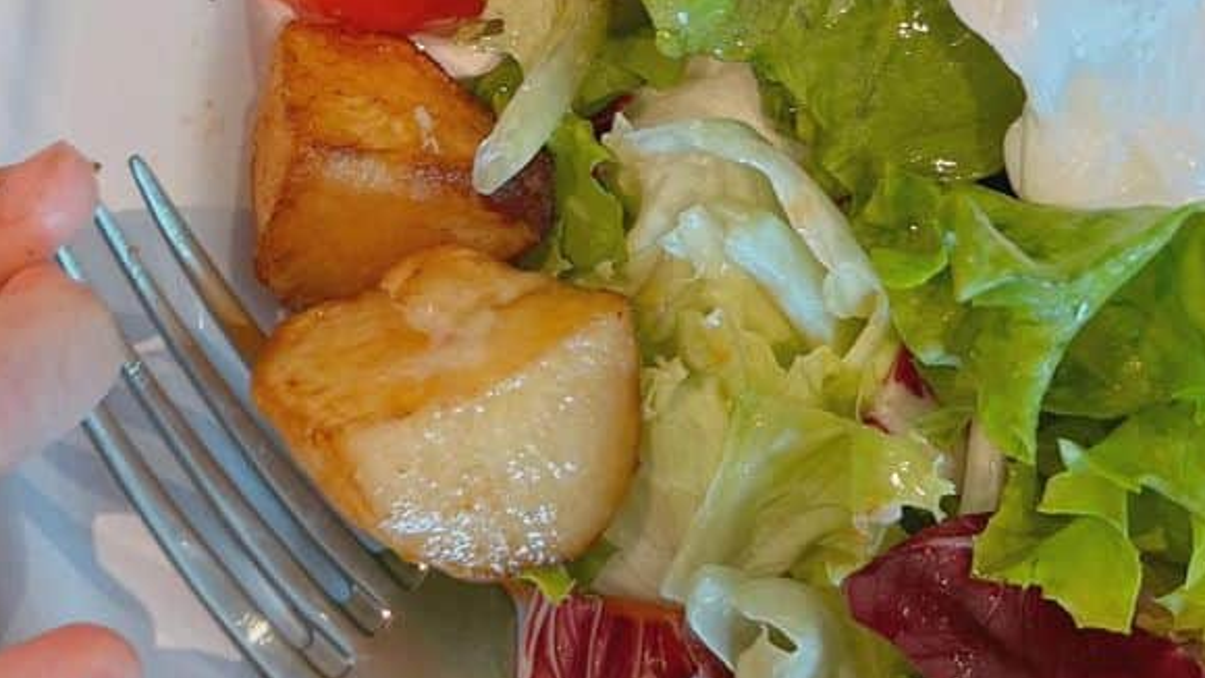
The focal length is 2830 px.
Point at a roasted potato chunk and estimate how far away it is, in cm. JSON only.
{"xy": [462, 410], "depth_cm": 25.1}
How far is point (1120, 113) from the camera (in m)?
0.267
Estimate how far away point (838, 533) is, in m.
0.268
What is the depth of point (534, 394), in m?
0.255
